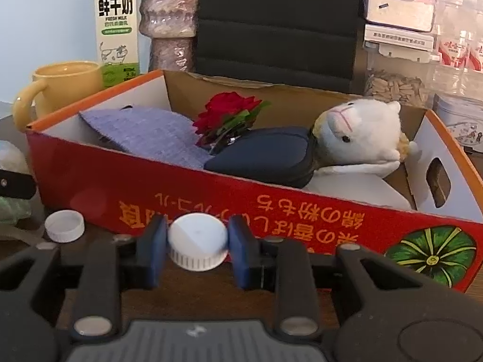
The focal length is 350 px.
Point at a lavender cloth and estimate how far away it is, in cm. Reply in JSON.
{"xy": [152, 133], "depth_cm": 29.9}
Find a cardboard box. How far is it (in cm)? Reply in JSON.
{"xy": [446, 240], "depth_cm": 15.1}
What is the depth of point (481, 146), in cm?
39.3
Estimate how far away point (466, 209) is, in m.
0.181
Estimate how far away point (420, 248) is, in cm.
15.9
